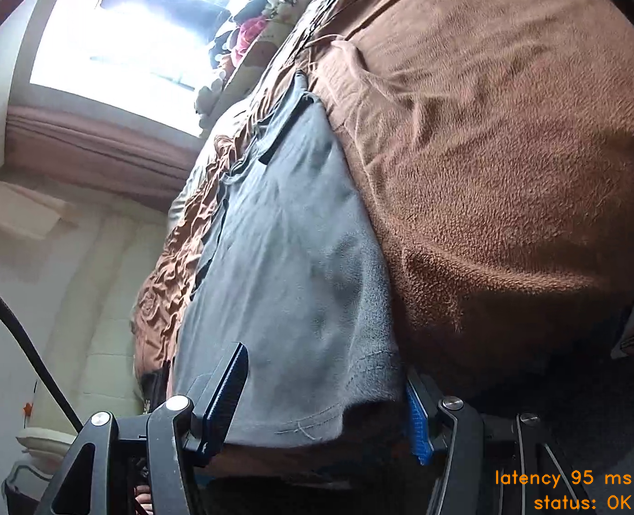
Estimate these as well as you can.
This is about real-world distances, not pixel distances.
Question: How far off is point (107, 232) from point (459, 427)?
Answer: Straight line: 224.0 cm.

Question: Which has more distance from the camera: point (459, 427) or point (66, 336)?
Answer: Point (66, 336) is further away.

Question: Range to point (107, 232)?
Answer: 168.9 cm or so.

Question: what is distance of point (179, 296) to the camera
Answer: Estimated at 101.6 cm.

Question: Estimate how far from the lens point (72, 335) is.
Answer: Around 109.9 cm.

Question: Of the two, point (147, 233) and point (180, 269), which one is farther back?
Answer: Point (147, 233) is more distant.

